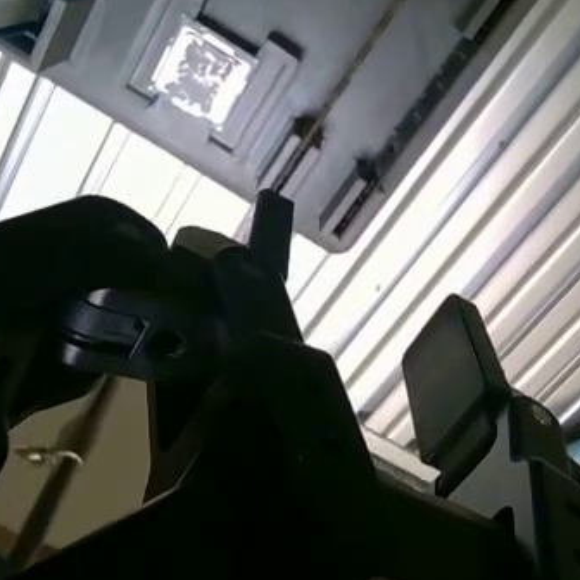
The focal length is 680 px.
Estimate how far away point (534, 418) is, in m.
0.116
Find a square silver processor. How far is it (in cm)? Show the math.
Location: (202, 75)
Edges: (164, 52), (241, 94)
Size in pixels = √((241 − 164)² + (94 − 52)²) = 88 px
True size ≈ 3.7 cm
Depth = focal length × true size / size in pixels = 680 × 3.7 / 88 = 28.6 cm
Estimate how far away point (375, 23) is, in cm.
29.9
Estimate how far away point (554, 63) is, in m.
0.314
